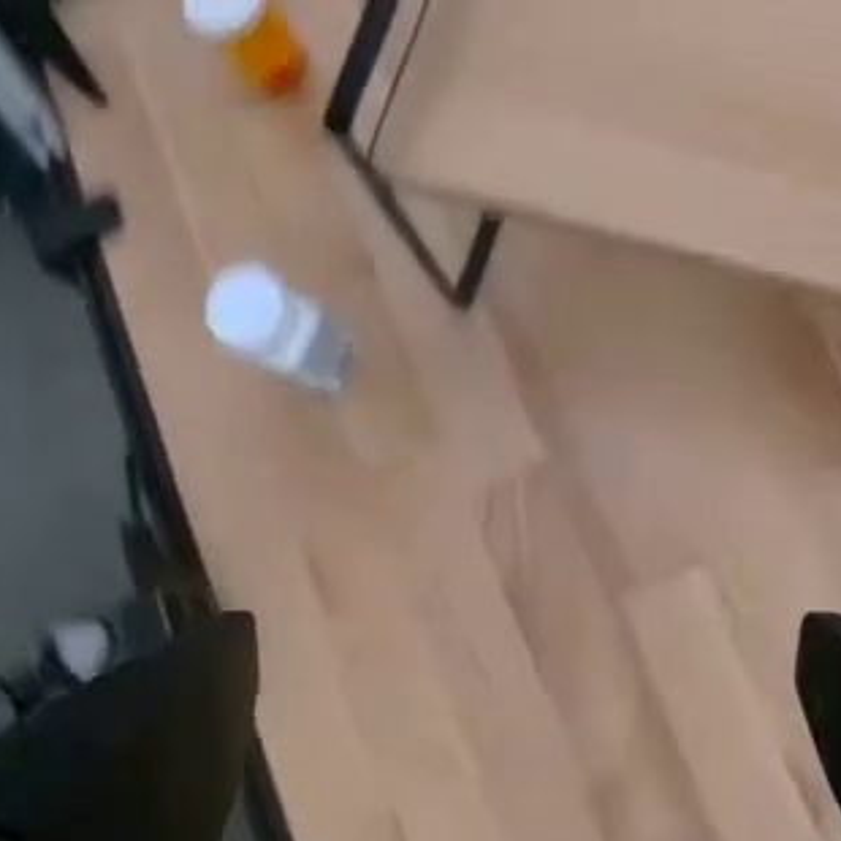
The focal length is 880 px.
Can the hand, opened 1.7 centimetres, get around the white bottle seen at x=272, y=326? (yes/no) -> No.
